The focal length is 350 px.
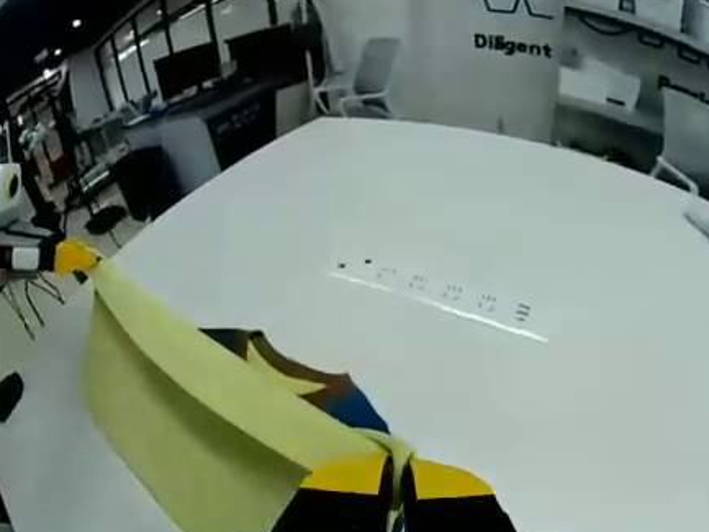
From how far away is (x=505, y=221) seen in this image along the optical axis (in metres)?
0.48

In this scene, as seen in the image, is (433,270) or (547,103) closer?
(433,270)

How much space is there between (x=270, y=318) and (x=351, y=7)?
2358 millimetres

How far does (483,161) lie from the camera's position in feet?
2.14

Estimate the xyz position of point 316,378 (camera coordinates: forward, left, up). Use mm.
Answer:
(311, 36, -105)

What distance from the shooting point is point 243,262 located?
1.579 feet

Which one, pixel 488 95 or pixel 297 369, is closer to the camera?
pixel 297 369

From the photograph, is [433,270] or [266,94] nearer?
[433,270]

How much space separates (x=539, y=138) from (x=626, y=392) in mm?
2371

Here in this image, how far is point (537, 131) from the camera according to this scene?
2080mm

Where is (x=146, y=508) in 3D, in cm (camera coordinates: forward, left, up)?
(22.1, 20.4, -21.8)

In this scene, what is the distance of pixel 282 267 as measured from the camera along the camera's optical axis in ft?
1.51

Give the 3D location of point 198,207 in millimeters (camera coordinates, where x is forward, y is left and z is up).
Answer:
(654, 320, 126)

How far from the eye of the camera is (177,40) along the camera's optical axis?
3.52 metres

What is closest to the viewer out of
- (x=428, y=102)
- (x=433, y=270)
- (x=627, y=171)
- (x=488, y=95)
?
(x=433, y=270)

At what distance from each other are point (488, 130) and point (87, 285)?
99.59 inches

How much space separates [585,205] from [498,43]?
202.7cm

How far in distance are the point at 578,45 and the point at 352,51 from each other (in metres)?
1.52

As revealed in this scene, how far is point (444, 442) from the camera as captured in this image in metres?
0.25

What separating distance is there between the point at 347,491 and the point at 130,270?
59.7 centimetres

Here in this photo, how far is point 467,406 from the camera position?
0.899 feet

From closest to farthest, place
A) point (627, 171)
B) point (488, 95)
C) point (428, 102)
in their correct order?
point (627, 171) → point (488, 95) → point (428, 102)

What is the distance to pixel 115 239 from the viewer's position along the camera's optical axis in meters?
2.33
